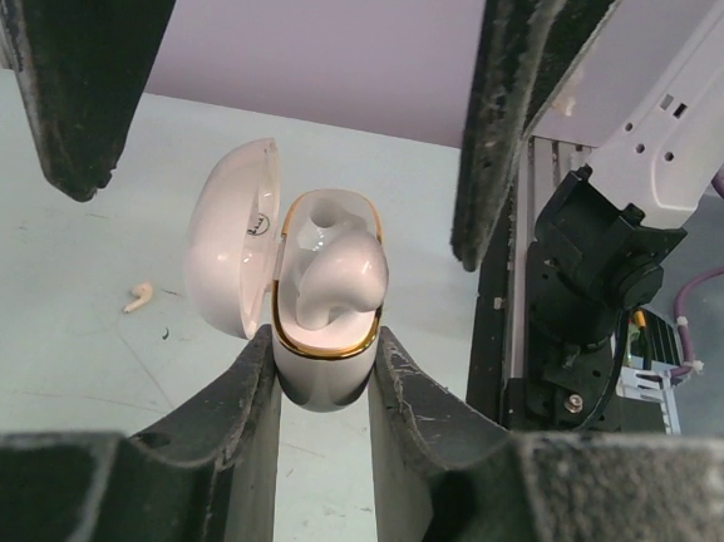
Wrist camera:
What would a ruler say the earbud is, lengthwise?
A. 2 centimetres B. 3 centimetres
A.
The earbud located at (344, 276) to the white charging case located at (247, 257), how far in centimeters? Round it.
2 centimetres
